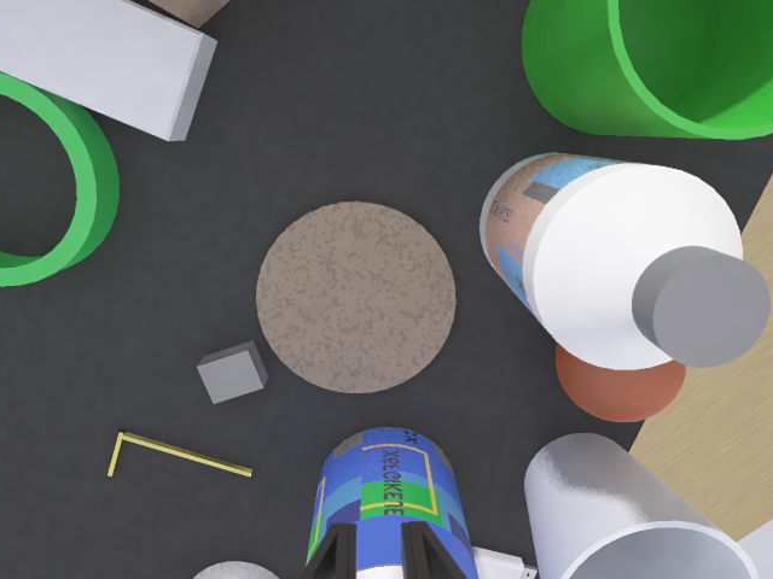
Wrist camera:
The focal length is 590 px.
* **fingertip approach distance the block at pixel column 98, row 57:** 142mm.
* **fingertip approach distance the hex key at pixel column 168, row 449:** 178mm.
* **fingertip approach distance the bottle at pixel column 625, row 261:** 48mm.
